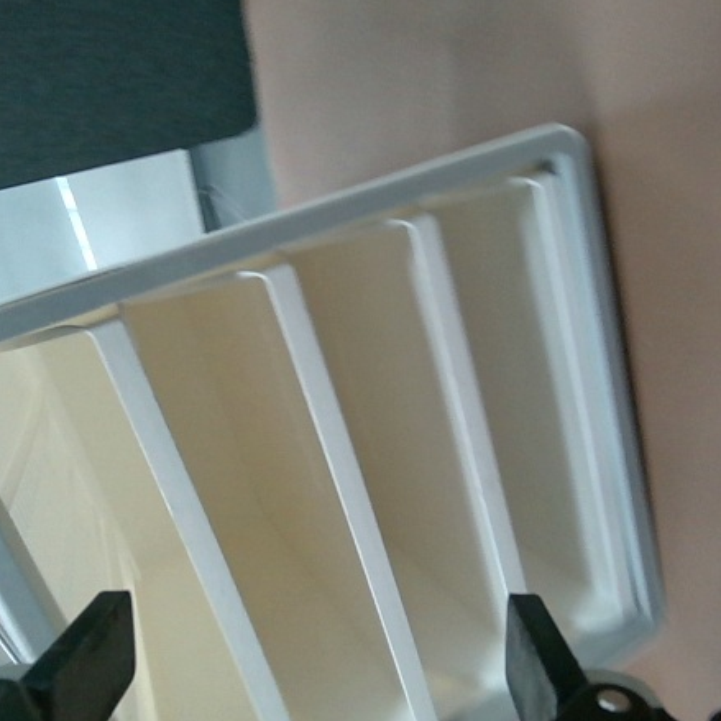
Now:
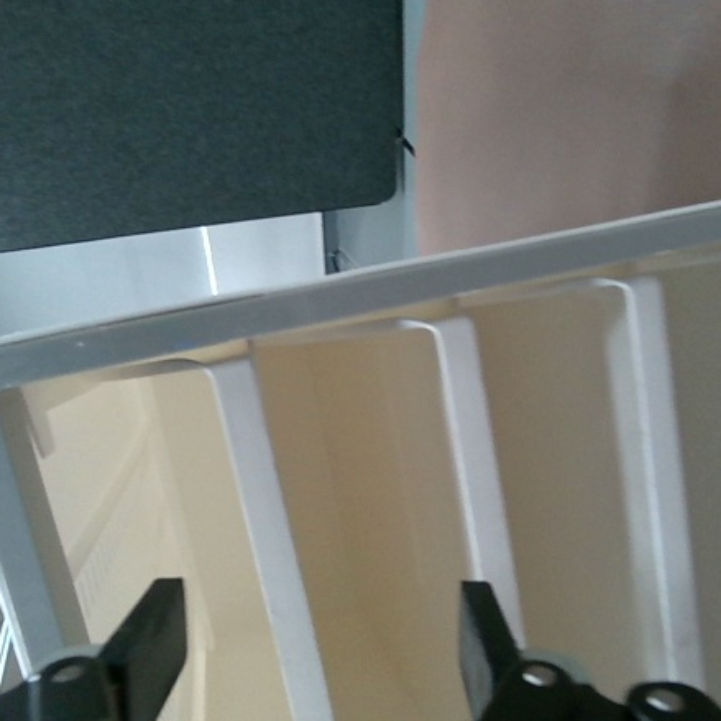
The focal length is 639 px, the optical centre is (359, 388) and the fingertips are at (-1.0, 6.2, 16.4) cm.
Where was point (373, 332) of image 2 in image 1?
[217, 284]
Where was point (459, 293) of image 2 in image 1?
[278, 245]
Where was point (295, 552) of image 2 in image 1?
[193, 485]
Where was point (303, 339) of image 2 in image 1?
[162, 296]
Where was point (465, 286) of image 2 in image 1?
[282, 240]
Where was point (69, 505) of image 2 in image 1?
out of view
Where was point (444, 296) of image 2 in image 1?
[267, 249]
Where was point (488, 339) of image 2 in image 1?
[308, 279]
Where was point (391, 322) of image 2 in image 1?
[230, 274]
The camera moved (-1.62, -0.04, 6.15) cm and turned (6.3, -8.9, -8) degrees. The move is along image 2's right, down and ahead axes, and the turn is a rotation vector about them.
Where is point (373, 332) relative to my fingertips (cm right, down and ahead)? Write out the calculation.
Match in image 1: (217, 284)
Lens distortion: small
Without the rotation = (217, 284) rotated by (-6.3, 8.9, 8) degrees = (330, 345)
Shift in x = 330 − 373 = -43 px
Pixels from centre = 330 − 359 = -29 px
Depth = (focal length × move right − pixels from centre × move ahead) / shift = (639 × (-1.62) − (-29) × 6.15) / (-43) = (-1035.18 − (-178.35)) / (-43) = -856.83 / (-43) = 19.9 cm
Right of the camera = (x − centre x) × depth / focal length = (373 − 359) × 19.9 / 639 = 0.4 cm
Down from the camera = (y − centre y) × depth / focal length = (332 − 388) × 19.9 / 639 = -1.7 cm
Offset = (right, down, depth) − fingertips = (0.4, -1.7, 19.9) − (-1.0, 6.2, 16.4) = (1.4, -7.9, 3.5) cm
Would closing now pinch that exact spot? no
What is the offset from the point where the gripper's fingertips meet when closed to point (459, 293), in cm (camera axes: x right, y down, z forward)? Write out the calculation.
Match in image 1: (278, 245)
Lens distortion: small
Without the rotation = (278, 245) rotated by (-6.3, 8.9, 8) degrees = (393, 315)
Shift in x = 393 − 459 = -66 px
Pixels from centre = 393 − 359 = 34 px
Depth = (focal length × move right − pixels from centre × move ahead) / shift = (639 × (-1.62) − 34 × 6.15) / (-66) = (-1035.18 − 209.1) / (-66) = -1244.28 / (-66) = 18.9 cm
Right of the camera = (x − centre x) × depth / focal length = (459 − 359) × 18.9 / 639 = 3.0 cm
Down from the camera = (y − centre y) × depth / focal length = (293 − 388) × 18.9 / 639 = -2.8 cm
Offset = (right, down, depth) − fingertips = (3.0, -2.8, 18.9) − (-1.0, 6.2, 16.4) = (4.0, -9.0, 2.5) cm
Would closing now pinch that exact spot? no
